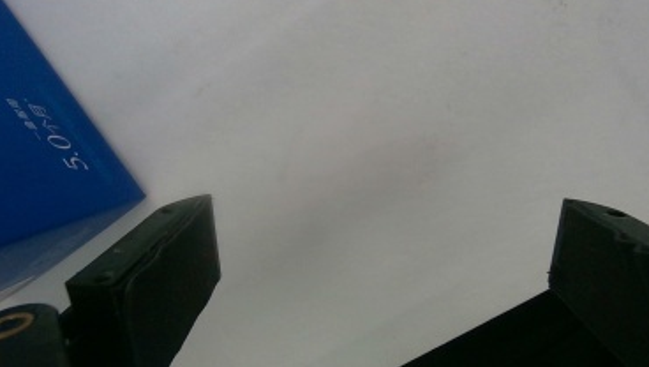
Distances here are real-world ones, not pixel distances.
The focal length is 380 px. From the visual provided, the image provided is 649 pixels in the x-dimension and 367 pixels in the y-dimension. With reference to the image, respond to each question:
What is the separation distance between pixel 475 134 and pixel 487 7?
0.06 meters

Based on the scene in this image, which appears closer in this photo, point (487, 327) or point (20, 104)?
point (20, 104)

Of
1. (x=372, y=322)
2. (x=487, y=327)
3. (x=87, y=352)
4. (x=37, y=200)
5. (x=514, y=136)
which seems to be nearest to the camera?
(x=87, y=352)

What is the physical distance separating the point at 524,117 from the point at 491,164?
0.03 metres

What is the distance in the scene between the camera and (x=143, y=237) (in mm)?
78

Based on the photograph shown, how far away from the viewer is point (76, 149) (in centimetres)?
16.5

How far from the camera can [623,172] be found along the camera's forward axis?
0.557ft

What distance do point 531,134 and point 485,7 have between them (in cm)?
6.0

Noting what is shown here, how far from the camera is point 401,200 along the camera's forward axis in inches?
7.16

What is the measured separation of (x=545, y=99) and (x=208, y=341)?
204 millimetres

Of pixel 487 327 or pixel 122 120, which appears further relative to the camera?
pixel 487 327

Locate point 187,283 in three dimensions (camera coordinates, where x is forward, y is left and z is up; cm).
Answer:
(8.5, 3.0, -2.2)

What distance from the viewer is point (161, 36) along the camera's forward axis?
179mm

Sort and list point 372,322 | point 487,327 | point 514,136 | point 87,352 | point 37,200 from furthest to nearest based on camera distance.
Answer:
point 487,327, point 372,322, point 514,136, point 37,200, point 87,352

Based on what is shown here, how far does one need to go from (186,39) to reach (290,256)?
4.44 inches

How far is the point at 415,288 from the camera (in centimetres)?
18.8

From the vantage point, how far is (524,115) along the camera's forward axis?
6.70 inches

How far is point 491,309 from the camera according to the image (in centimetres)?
18.7

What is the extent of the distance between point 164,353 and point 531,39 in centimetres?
18.0

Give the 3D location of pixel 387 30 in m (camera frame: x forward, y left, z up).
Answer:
(0.170, -0.028, 0.068)

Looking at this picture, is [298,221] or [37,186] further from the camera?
[298,221]

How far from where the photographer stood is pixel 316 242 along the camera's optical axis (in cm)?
18.9

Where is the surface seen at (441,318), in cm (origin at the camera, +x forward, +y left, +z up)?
(19.0, -5.9, -6.8)
